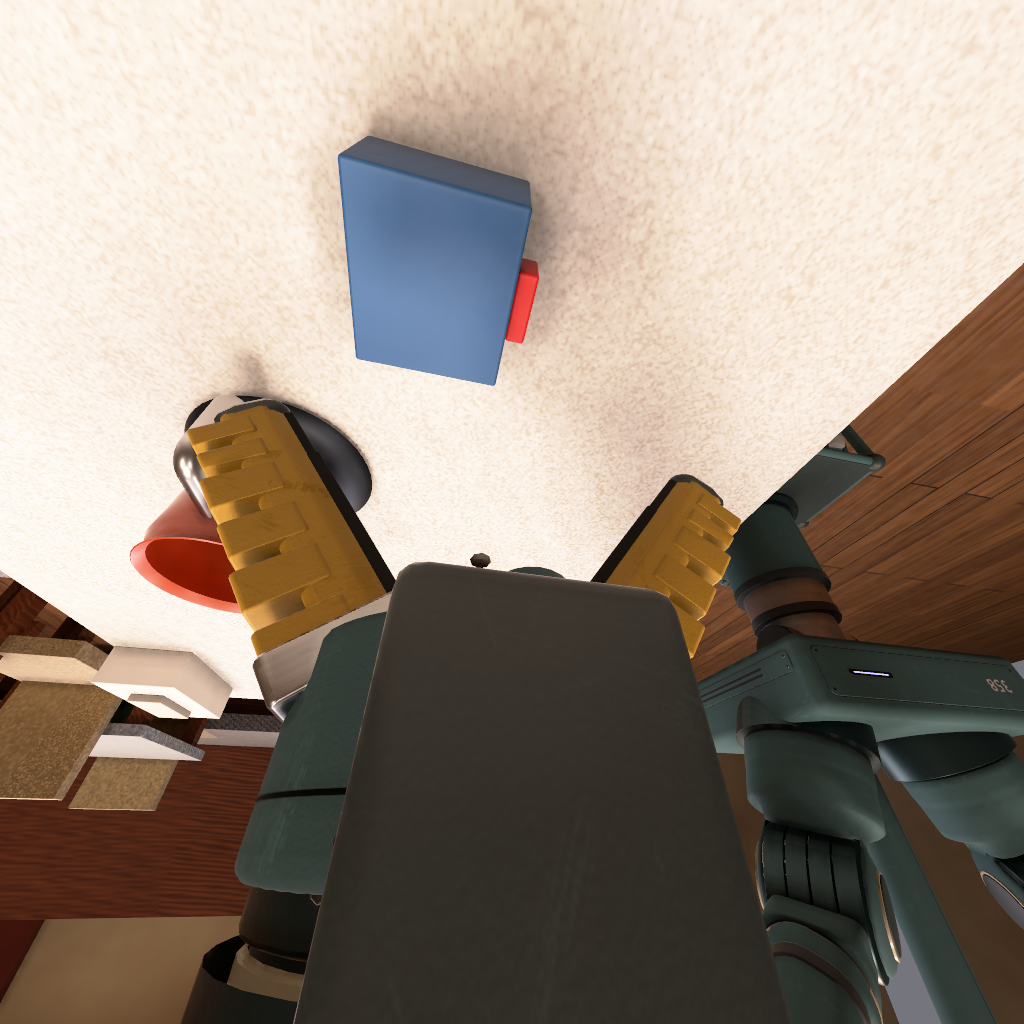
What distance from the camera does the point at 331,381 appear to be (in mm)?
323

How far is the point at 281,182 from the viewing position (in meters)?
0.23

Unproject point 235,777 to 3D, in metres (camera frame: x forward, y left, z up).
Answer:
(2.931, 2.060, -1.978)

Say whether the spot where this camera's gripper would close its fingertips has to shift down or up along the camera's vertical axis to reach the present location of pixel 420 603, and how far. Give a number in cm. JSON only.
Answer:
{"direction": "down", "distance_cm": 2.1}

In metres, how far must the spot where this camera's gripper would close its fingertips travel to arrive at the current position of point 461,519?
0.34

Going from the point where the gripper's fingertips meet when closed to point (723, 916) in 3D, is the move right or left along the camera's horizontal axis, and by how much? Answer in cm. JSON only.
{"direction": "right", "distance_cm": 2.2}

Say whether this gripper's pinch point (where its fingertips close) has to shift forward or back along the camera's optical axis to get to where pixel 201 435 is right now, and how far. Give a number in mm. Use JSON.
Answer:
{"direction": "back", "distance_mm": 37}

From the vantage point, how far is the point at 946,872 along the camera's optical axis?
3.77 meters

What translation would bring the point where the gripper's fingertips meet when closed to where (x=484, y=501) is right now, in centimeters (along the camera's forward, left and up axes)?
(30.6, 2.3, -0.1)

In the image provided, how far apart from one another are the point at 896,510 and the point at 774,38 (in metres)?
2.06

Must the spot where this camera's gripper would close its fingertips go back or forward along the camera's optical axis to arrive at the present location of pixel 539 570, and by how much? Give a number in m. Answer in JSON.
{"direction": "back", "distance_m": 0.084}

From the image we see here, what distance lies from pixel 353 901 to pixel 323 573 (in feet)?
0.20

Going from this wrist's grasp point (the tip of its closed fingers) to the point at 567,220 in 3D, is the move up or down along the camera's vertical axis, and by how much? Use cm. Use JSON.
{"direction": "up", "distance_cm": 16.3}

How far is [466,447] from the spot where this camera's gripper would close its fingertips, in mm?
254

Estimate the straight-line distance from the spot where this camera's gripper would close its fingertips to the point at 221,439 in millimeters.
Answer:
71

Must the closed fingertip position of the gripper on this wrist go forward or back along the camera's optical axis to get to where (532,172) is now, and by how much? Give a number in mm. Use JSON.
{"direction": "forward", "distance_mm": 91}

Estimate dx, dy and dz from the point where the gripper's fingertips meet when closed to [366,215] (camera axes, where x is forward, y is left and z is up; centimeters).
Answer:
(6.2, 6.3, 13.2)

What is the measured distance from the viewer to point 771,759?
514mm

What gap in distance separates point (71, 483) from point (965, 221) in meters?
0.78

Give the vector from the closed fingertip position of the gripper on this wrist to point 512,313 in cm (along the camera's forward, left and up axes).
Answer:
(10.2, -0.8, 10.4)
